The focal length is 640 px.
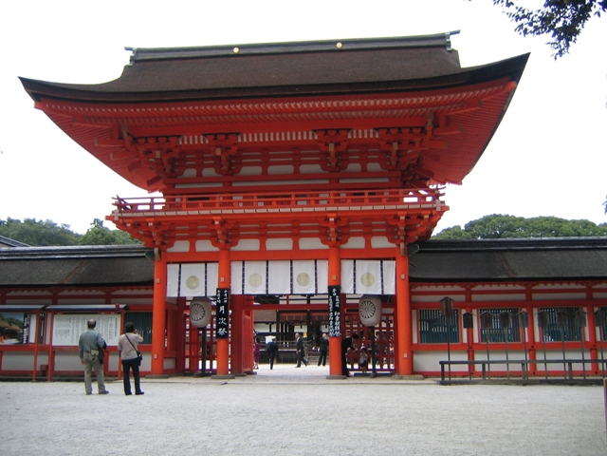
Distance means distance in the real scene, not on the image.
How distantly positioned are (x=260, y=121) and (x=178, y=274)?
16.5 ft

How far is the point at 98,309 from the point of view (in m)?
17.5

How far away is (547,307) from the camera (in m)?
18.9

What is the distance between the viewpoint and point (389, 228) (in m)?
18.2

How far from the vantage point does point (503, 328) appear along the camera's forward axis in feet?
60.8

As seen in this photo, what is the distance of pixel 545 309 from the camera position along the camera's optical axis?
18906 mm

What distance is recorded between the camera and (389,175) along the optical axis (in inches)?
746

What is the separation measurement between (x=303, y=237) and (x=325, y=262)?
978 millimetres

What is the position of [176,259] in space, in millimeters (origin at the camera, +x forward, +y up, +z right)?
(18828, -928, -3699)

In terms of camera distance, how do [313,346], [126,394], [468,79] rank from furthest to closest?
[313,346], [468,79], [126,394]

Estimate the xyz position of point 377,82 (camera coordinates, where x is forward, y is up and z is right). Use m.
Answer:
(16.34, 3.69, 1.86)

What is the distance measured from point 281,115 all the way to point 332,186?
2.79m

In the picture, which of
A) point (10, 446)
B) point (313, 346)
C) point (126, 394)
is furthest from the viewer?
point (313, 346)

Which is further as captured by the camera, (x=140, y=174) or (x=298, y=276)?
(x=140, y=174)

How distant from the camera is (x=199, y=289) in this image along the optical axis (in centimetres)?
1872

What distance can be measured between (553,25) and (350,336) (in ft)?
46.0

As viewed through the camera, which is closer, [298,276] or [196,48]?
[298,276]

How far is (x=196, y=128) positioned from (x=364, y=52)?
628cm

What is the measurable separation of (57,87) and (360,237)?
9.16 meters

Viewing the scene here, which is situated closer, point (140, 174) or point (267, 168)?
point (267, 168)

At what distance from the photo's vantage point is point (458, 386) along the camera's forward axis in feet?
51.6

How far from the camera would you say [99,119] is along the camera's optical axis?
59.5 feet

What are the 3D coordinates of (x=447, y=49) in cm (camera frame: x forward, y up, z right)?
(2075, 573, 463)
